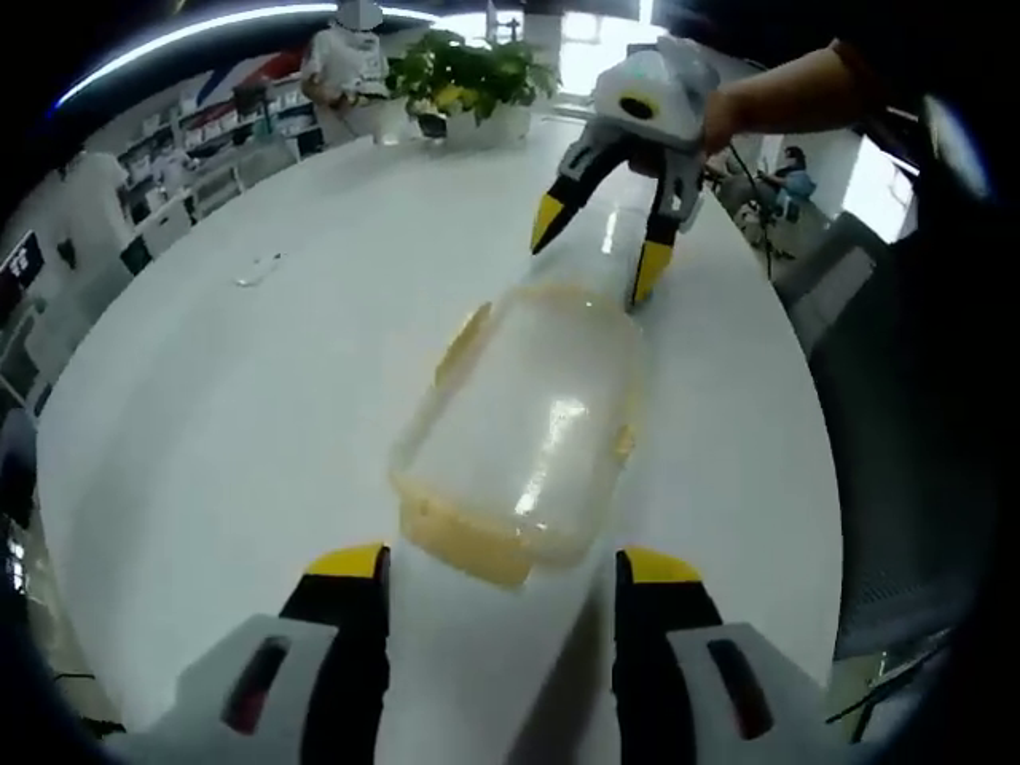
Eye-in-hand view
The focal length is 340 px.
[INFO] the container near column 512, row 453 depth from viewpoint: 173 mm
[INFO] the container near column 512, row 453 span across: 117 mm
